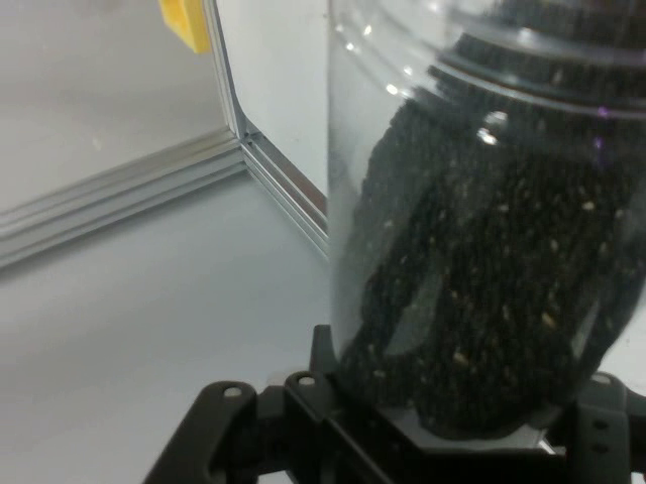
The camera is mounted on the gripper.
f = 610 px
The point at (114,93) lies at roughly 117.7 centimeters from the camera.
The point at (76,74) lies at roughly 119.9 centimeters from the camera.
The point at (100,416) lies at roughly 69.6 centimeters from the camera.
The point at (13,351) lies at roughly 77.1 centimeters from the camera.
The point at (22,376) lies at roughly 74.3 centimeters from the camera.
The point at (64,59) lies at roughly 122.1 centimeters from the camera.
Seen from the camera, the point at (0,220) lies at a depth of 86.5 centimeters.
